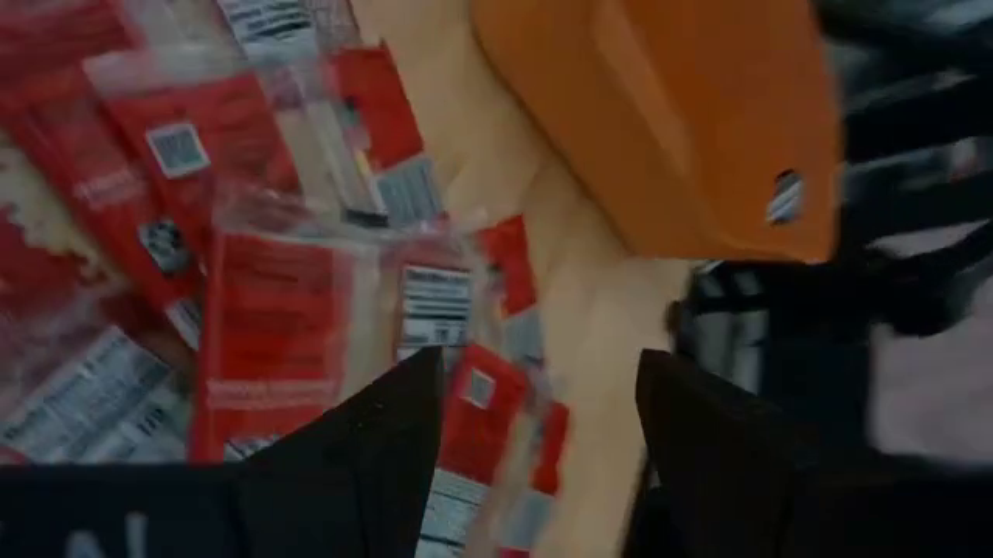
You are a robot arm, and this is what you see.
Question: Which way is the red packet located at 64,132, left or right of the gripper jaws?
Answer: Left

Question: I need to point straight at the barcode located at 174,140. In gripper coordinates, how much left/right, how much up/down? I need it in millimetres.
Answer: 109 mm left, 45 mm up

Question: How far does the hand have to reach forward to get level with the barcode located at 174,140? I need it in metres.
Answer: 0.06 m

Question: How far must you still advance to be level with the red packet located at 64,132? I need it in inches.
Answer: 2 in

